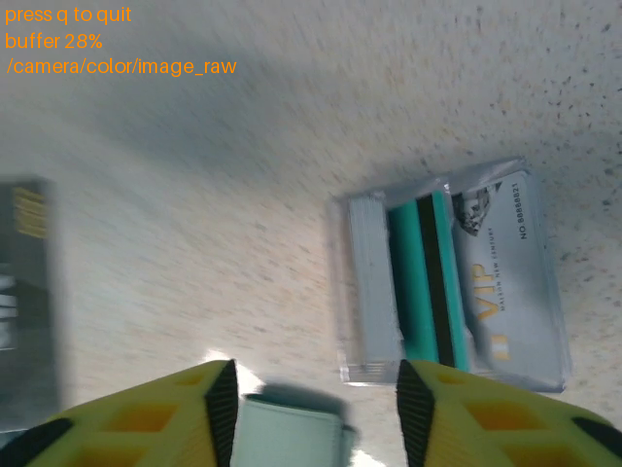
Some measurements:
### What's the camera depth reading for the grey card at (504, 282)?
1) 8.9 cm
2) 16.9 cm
2

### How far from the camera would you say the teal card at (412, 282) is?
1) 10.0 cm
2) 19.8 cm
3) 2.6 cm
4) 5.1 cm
2

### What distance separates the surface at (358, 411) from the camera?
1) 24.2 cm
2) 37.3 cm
1

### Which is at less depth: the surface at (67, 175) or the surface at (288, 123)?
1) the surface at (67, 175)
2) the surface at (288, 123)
2

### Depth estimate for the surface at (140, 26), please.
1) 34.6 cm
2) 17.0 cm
1

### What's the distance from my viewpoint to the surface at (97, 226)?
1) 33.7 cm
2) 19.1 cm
1

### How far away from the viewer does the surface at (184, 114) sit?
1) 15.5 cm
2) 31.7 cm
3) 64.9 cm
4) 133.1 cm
2

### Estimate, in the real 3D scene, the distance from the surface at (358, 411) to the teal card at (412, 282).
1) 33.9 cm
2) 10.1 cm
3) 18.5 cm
2

